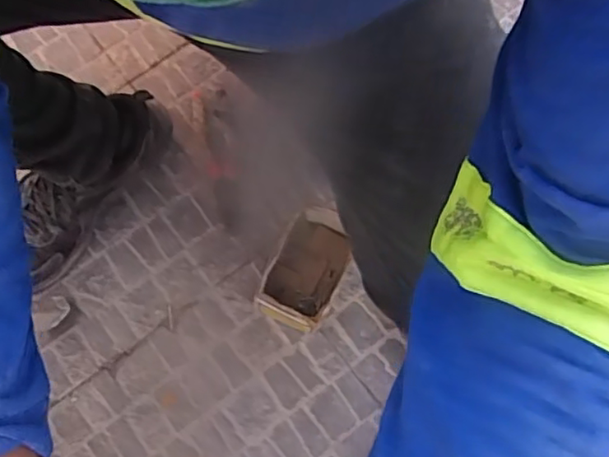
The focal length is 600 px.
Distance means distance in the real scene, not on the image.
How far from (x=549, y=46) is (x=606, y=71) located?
0.02 metres

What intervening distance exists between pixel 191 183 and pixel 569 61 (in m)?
0.61

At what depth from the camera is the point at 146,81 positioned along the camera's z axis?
819mm

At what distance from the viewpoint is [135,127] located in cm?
68.7

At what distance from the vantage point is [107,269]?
2.464 feet

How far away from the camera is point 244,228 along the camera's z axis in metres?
0.77

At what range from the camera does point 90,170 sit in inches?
25.18

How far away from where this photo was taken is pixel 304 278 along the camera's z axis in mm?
743

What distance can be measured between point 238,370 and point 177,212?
21.5 centimetres

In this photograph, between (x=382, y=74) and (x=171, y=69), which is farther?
(x=171, y=69)

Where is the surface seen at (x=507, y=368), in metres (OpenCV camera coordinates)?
(0.079, 0.055, 0.241)

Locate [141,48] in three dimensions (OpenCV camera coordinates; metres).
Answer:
(-0.230, -0.254, 0.828)

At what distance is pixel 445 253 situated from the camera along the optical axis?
0.28 metres

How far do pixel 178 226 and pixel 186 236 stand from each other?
18 mm

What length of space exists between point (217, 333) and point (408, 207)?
1.233ft

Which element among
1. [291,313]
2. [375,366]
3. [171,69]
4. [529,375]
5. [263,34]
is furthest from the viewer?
[171,69]

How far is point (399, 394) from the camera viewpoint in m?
0.27

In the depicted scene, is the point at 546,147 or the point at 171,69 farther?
the point at 171,69

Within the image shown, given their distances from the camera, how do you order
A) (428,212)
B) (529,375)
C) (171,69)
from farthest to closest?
(171,69), (428,212), (529,375)

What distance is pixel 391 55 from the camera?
0.47m

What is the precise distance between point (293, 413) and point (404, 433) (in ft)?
1.62

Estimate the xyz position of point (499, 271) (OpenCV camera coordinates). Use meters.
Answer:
(0.082, 0.018, 0.261)

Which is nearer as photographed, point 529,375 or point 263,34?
point 529,375
